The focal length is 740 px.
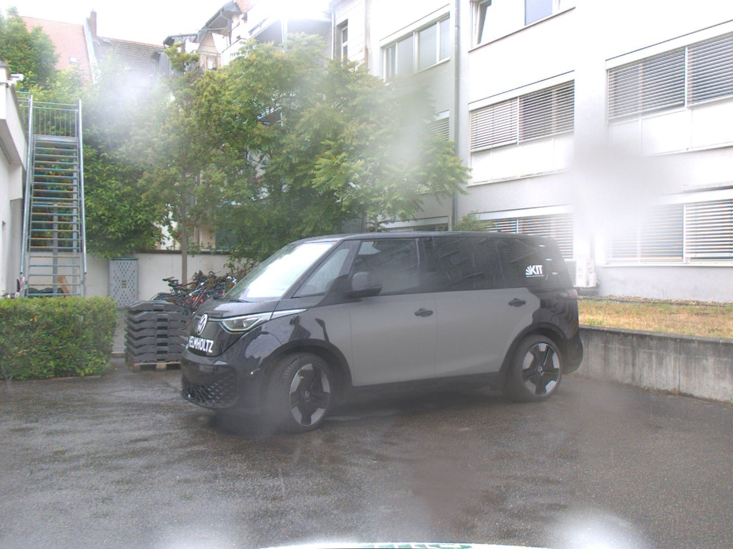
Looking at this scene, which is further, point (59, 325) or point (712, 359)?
point (59, 325)

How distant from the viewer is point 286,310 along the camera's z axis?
702 centimetres

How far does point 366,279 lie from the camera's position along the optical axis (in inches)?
289

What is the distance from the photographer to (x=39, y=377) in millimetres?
9950

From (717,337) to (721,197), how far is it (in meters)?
6.95

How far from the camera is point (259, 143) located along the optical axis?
63.8 ft

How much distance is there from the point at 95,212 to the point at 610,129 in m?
14.6

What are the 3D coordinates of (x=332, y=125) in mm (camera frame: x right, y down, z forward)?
(-879, -3703, 19221)

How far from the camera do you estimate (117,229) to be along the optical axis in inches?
867

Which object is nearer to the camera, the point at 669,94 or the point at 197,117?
the point at 669,94

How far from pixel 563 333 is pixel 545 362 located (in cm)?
60

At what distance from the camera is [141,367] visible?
1106 cm

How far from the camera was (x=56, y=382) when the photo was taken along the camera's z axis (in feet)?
32.6

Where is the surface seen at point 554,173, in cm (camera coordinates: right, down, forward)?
(468, -240, 1835)

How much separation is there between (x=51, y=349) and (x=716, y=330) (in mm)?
8612

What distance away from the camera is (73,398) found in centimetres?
1017

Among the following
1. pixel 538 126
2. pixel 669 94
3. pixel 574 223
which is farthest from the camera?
pixel 538 126

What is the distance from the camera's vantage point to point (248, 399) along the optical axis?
271 inches

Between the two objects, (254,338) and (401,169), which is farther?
(401,169)

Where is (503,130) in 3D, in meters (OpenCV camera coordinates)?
(3.75, -3.76, 20.14)

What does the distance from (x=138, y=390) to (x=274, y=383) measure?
3.47 metres

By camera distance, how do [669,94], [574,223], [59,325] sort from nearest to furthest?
[59,325] → [669,94] → [574,223]

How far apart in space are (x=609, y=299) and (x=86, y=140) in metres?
15.9
